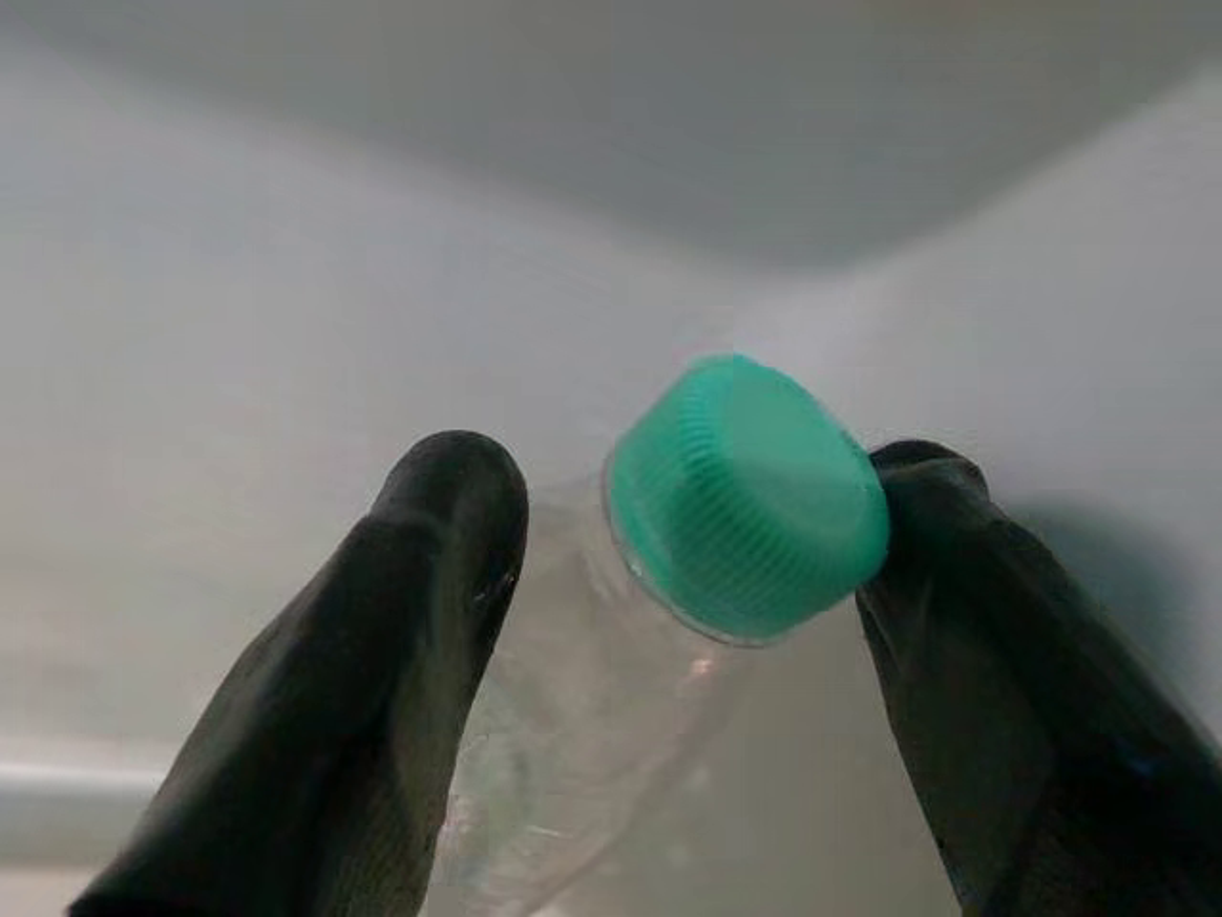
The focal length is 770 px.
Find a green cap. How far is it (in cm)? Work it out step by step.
Position in the image: (745, 501)
Edges: (649, 410), (839, 601)
Apparent size = sqrt((839 - 649)^2 + (601 - 410)^2) = 269 px
Physical size: about 3.0 cm
Depth = focal length * physical size / apparent size = 770 * 3.0 / 269 = 8.6 cm
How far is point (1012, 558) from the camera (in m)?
0.074
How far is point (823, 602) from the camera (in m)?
0.081
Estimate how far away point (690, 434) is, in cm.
8.3
